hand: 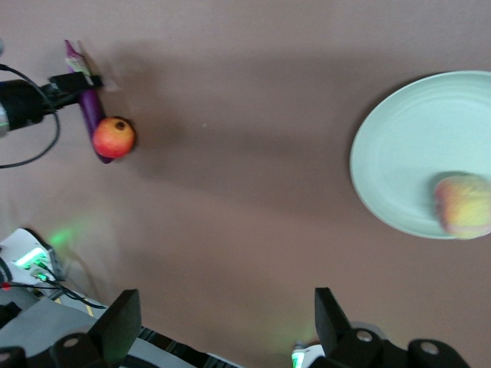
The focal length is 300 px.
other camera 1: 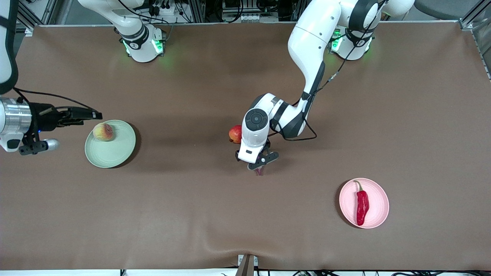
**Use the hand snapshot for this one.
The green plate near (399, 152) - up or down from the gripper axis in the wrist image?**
Up

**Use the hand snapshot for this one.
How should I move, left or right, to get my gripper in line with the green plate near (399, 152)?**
Right

